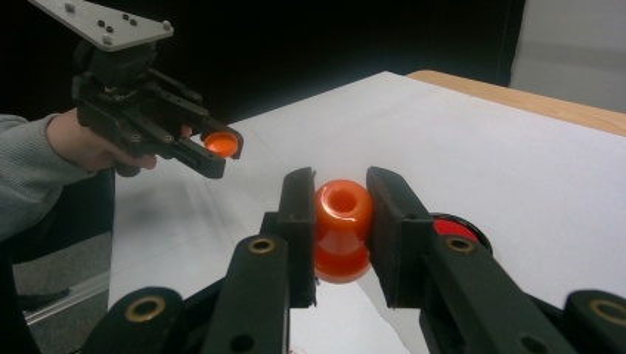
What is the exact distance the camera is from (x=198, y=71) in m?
0.694

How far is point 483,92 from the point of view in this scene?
51.6 centimetres

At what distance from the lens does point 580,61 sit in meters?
1.354

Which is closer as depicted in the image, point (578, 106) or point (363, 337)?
point (363, 337)

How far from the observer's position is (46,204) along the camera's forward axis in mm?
303

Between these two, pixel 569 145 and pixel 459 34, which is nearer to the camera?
pixel 569 145

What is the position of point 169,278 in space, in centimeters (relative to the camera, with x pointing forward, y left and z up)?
(27.1, 12.2, -8.6)

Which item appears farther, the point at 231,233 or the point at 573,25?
the point at 573,25

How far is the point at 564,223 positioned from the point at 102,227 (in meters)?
1.465

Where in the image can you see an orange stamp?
[343,229]

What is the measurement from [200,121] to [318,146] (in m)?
0.174

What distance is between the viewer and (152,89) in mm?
272

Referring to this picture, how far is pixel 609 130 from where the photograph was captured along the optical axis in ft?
1.224

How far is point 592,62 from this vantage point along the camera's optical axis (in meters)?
1.319

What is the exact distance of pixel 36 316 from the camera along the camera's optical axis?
3.593 ft

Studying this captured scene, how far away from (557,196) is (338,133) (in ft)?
0.830

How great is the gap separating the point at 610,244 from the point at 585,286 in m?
0.049

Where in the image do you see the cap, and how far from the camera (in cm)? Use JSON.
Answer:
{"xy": [220, 142], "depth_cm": 26.7}

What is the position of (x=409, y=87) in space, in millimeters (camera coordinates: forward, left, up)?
(534, -162, 148)
